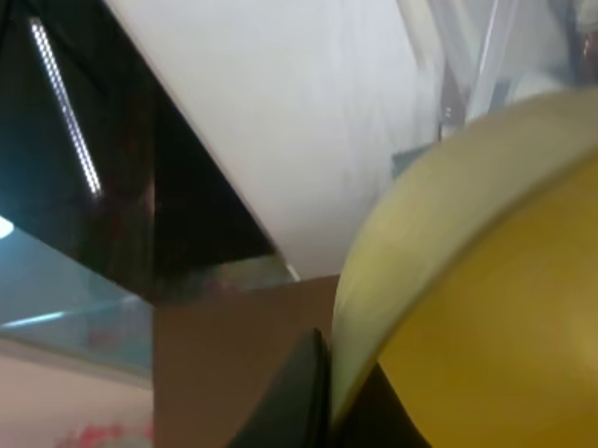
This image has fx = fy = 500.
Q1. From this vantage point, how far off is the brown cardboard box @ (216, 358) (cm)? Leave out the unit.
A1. 128.7

